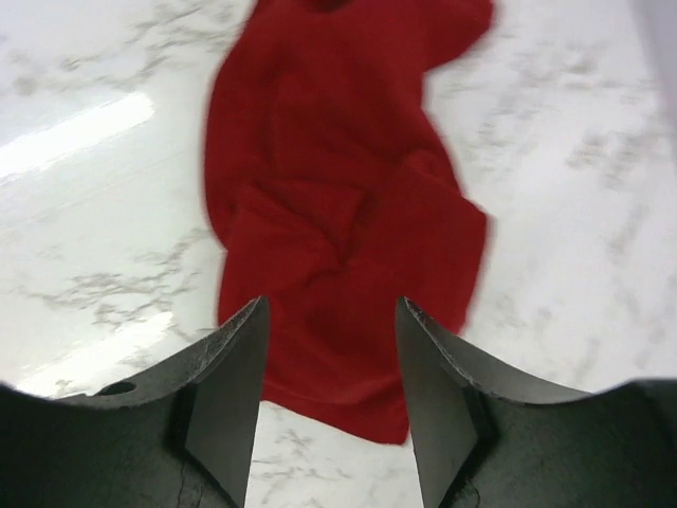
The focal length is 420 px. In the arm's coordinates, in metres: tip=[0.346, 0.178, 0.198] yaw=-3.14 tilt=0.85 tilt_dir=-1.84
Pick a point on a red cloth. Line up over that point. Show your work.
Red cloth: at (340, 212)
Going straight down, the gripper lands at: (268, 272)
Offset right in the picture ≈ 0.056 m
Offset up in the picture ≈ 0.044 m
Picture right, in the arm's axes = (cos(yaw), sin(yaw)) = (cos(-3.14), sin(-3.14)) = (-1.000, -0.002)
Picture up, in the arm's axes = (-sin(yaw), cos(yaw)) = (0.002, -1.000)
Move = offset right · picture right + offset up · picture up = 0.056 · (-1.000, -0.002) + 0.044 · (0.002, -1.000) = (-0.056, -0.044) m
Target = tip + move = (0.346, 0.178) + (-0.056, -0.044) = (0.290, 0.134) m
Length of the move = √((-0.056)² + (-0.044)²) = 0.071 m
Lined up to begin with (within 0.02 m)? 0.071 ≥ 0.02, so no
